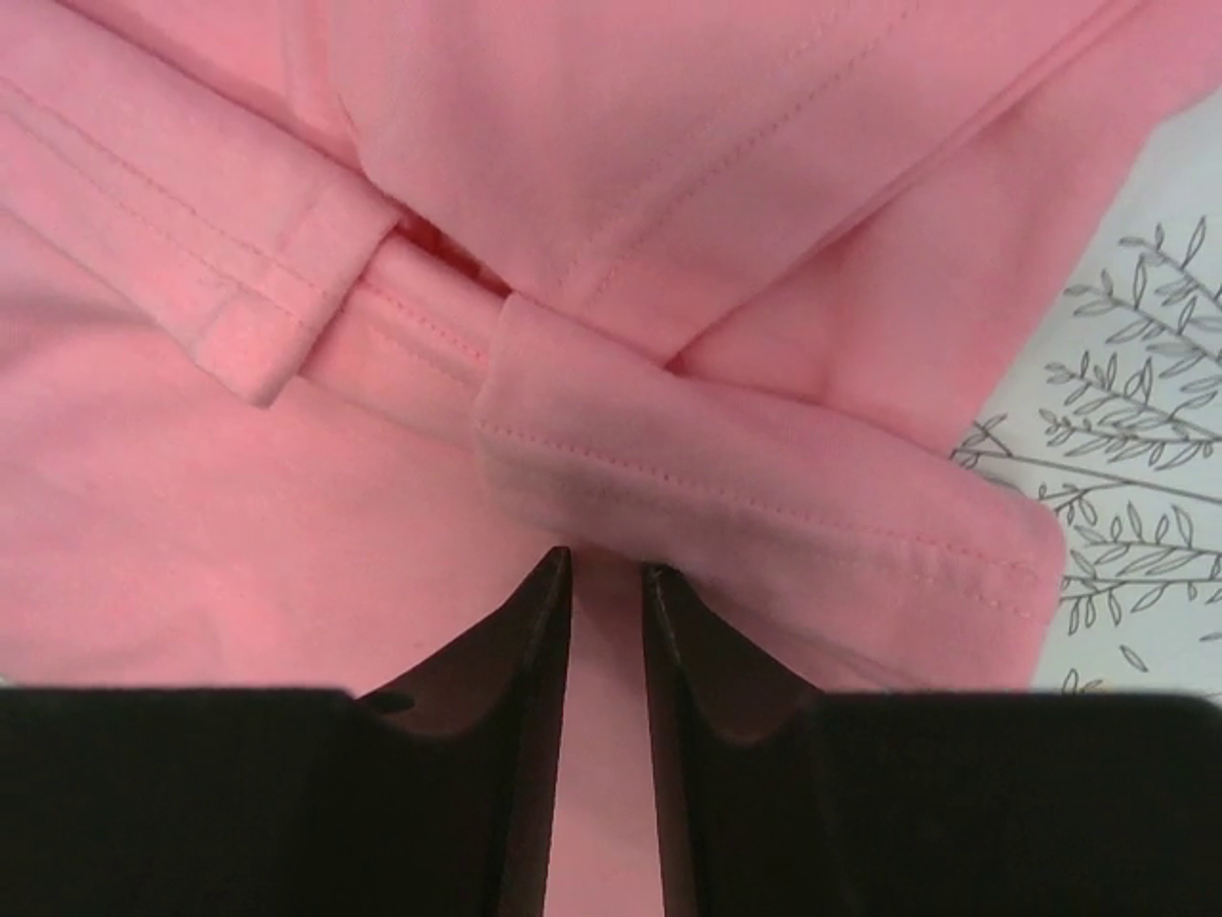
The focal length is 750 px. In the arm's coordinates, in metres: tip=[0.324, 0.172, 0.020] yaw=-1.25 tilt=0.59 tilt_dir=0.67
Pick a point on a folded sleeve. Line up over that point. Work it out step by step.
Folded sleeve: pixel (764, 478)
Going straight down, the gripper lands at: (604, 563)
Gap right in the picture ≈ 0.030 m
Gap up in the picture ≈ 0.025 m
Picture right, in the arm's axes = (cos(yaw), sin(yaw)) = (cos(-1.25), sin(-1.25)) = (0.315, -0.949)
Picture up, in the arm's axes = (-sin(yaw), cos(yaw)) = (0.949, 0.315)
Move = gap right · picture right + gap up · picture up = 0.030 · (0.315, -0.949) + 0.025 · (0.949, 0.315) = (0.033, -0.021) m
Goal = tip + move = (0.324, 0.172) + (0.033, -0.021) = (0.357, 0.151) m
Length of the move = √(0.033² + (-0.021)²) = 0.039 m
Lined up before the move (within 0.02 m)? 0.039 ≥ 0.02, so no
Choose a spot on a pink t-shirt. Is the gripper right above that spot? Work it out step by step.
Pink t-shirt: pixel (230, 497)
Going straight down, the gripper lands at: (604, 563)
Gap right in the picture ≈ -0.084 m
Gap up in the picture ≈ 0.008 m
Picture right, in the arm's axes = (cos(yaw), sin(yaw)) = (cos(-1.25), sin(-1.25)) = (0.315, -0.949)
Picture up, in the arm's axes = (-sin(yaw), cos(yaw)) = (0.949, 0.315)
Move = gap right · picture right + gap up · picture up = -0.084 · (0.315, -0.949) + 0.008 · (0.949, 0.315) = (-0.019, 0.082) m
Goal = tip + move = (0.324, 0.172) + (-0.019, 0.082) = (0.305, 0.254) m
Length of the move = √((-0.019)² + 0.082²) = 0.084 m
Lined up (within 0.02 m)? 0.084 ≥ 0.02, so no
